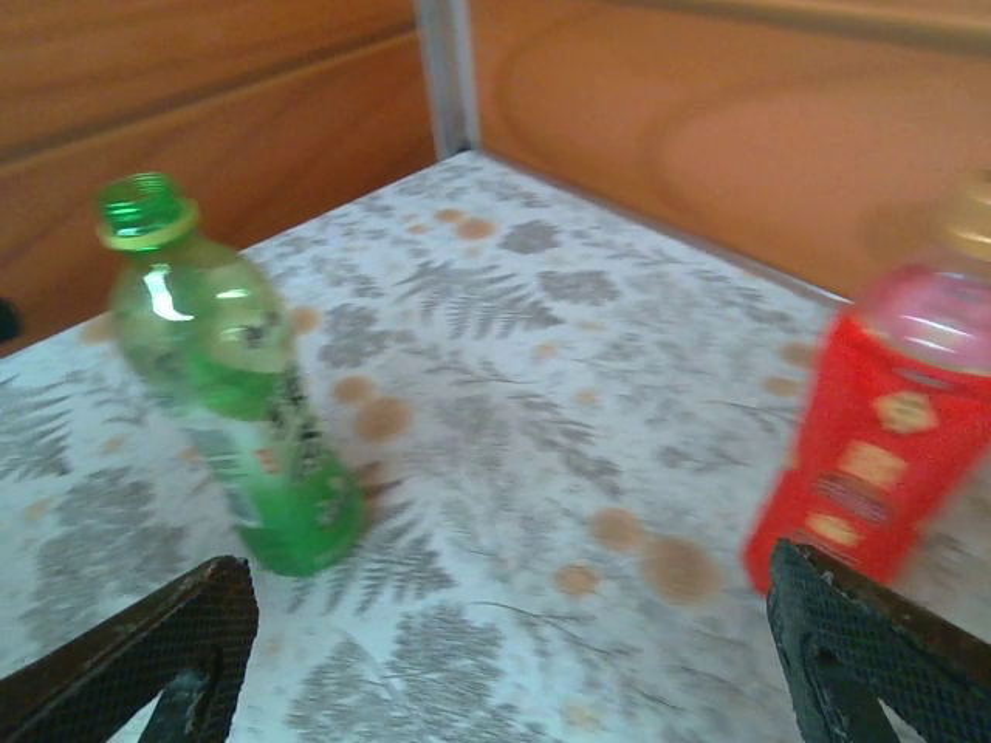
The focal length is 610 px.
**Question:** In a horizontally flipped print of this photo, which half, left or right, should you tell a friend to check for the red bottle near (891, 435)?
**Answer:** left

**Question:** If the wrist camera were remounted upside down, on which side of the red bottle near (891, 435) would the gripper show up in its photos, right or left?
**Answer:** right

